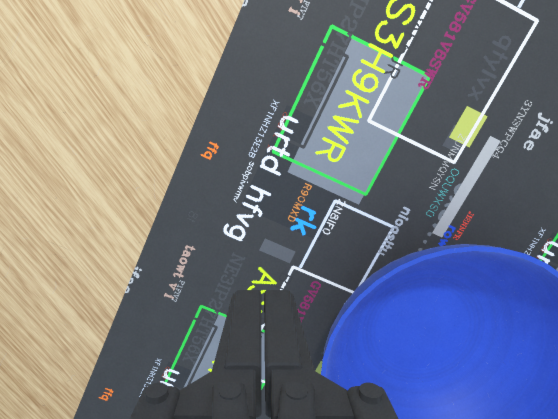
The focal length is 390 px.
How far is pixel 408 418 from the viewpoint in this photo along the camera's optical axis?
12.03 inches

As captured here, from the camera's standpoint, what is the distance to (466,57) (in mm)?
260

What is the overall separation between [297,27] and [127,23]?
10.8 centimetres

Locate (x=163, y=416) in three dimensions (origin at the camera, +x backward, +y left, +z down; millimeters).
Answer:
(-73, 22, 40)

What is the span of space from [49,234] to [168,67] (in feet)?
0.483

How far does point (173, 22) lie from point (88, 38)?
5.6 cm

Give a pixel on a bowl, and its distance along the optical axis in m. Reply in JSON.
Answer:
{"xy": [468, 353], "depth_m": 0.313}

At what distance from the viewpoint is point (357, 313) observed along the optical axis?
29.0cm

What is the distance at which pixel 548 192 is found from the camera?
0.288 m

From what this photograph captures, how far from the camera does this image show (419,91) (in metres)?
0.263

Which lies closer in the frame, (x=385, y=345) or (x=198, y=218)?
(x=198, y=218)

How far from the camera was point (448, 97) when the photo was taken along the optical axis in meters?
0.266

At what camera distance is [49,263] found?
0.277m

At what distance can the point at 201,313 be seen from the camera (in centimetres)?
29.5

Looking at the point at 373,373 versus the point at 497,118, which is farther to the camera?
the point at 373,373

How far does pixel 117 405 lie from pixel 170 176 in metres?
0.197

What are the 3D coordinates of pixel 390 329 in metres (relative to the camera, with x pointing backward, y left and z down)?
(-0.305, -0.085, 0.093)
